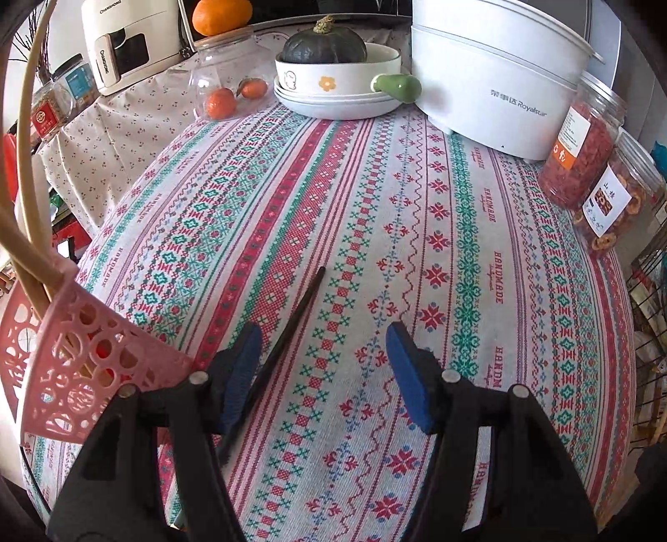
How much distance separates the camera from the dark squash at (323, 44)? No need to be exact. Roughly 8 inches
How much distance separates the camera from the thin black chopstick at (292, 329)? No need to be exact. Roughly 6 inches
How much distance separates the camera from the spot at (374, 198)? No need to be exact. Roughly 7 inches
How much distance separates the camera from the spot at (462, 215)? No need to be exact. Roughly 7 inches
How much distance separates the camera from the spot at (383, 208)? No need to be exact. Roughly 7 inches
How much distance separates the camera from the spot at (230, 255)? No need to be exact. Roughly 7 inches
